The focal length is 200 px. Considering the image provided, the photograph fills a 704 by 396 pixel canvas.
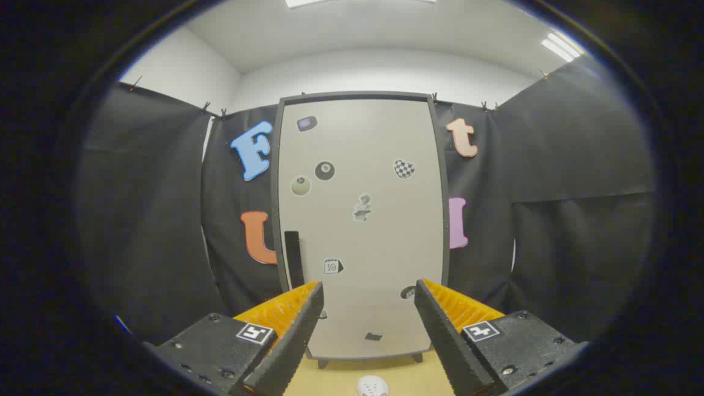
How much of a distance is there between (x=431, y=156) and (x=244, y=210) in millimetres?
1048

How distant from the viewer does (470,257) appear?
37.41 inches

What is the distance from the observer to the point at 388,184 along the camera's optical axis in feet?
1.400

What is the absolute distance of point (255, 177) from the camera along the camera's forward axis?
3.505 ft

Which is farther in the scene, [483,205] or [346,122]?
[483,205]

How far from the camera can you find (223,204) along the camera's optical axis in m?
1.036

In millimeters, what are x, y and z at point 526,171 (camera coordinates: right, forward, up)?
(813, 632, 158)

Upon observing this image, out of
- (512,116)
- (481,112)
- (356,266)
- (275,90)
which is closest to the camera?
(356,266)

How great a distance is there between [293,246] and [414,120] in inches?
17.50

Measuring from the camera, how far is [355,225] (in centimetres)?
42.5

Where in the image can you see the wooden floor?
(332, 385)

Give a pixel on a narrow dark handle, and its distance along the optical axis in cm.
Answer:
(293,258), 40.7 cm

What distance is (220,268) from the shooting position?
983 millimetres

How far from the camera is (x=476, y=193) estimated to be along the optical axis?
97.0 centimetres

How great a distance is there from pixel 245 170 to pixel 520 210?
1.544 metres

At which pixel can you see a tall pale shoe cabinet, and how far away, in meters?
(362,227), 0.425 meters

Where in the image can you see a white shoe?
(372, 387)

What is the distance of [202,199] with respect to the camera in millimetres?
1015

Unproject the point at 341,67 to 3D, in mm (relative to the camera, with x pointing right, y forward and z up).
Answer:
(-119, 1473, 1443)

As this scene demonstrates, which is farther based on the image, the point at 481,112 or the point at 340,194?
the point at 481,112

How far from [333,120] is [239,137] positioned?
39.24 inches
